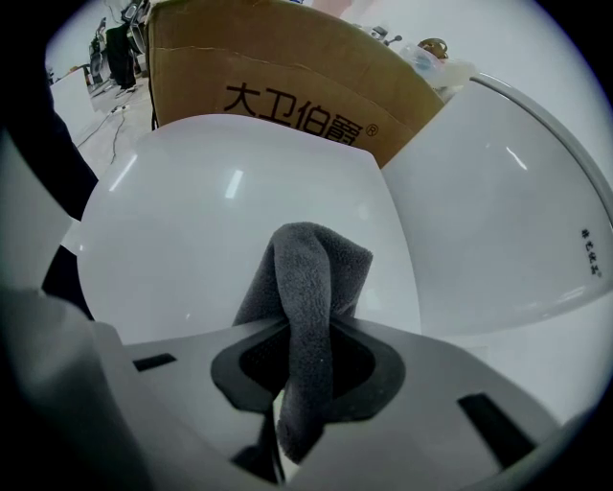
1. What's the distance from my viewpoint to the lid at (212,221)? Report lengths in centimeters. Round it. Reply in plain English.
12 cm.
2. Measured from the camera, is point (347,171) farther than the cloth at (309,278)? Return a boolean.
True
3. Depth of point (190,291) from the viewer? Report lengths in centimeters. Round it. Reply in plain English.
Depth: 10 cm.
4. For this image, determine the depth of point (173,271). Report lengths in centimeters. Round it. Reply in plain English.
It's about 10 cm away.
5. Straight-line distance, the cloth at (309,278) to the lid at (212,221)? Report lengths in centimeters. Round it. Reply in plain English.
It's about 11 cm.
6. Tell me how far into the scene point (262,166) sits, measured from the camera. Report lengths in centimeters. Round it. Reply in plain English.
Its depth is about 17 cm.
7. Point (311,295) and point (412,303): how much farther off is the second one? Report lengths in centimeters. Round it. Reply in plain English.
by 6 cm
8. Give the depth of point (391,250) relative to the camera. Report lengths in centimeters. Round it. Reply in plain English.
The camera is 17 cm from point (391,250).
